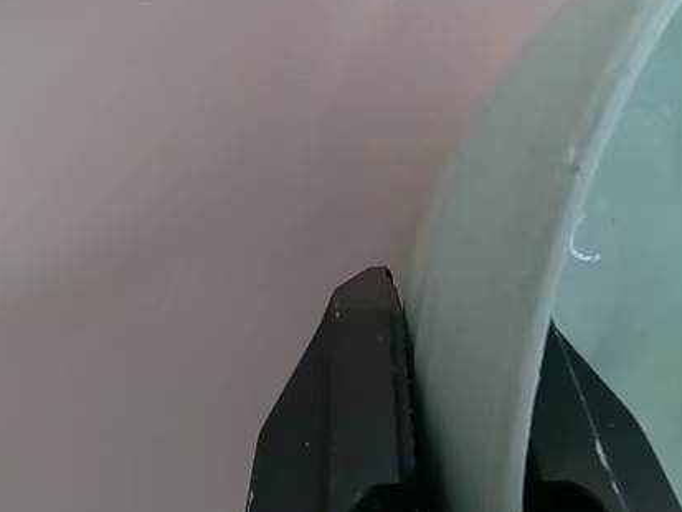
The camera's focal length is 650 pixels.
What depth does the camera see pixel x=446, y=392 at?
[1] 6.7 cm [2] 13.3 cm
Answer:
1
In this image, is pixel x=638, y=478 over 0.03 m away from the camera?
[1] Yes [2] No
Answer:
1
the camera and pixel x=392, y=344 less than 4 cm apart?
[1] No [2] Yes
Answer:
1
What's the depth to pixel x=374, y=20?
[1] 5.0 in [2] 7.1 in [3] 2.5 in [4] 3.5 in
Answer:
1
